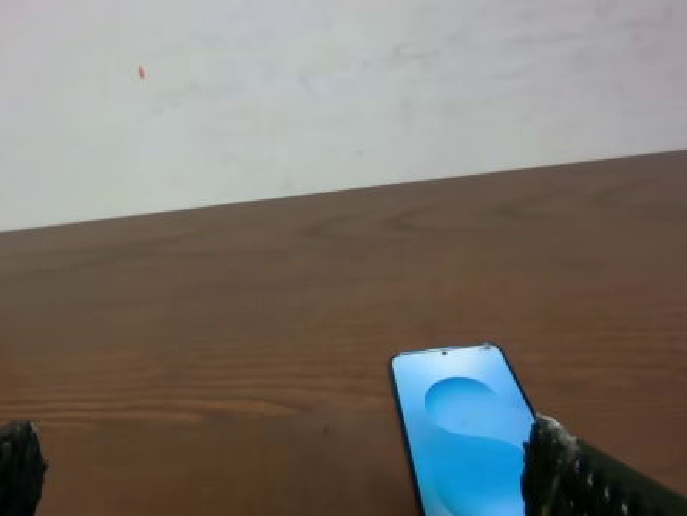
end effector tip to the phone at (465, 410) distance: 224 mm
